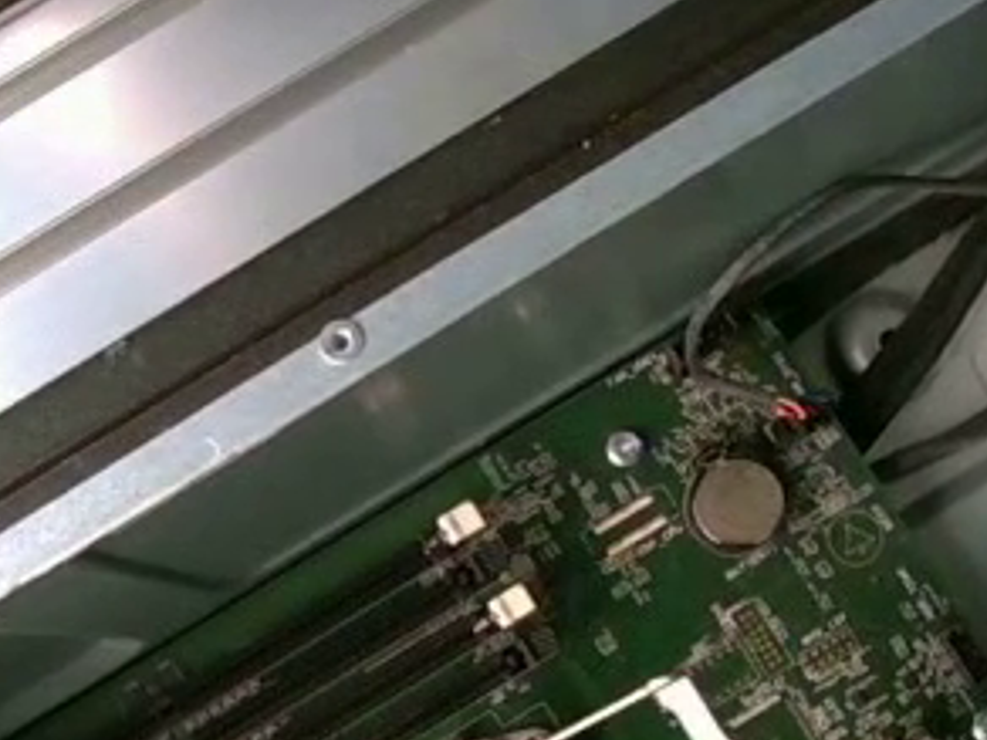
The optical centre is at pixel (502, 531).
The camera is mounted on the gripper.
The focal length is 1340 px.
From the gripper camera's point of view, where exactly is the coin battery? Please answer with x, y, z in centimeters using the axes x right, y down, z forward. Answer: [5.2, -0.7, 29.5]
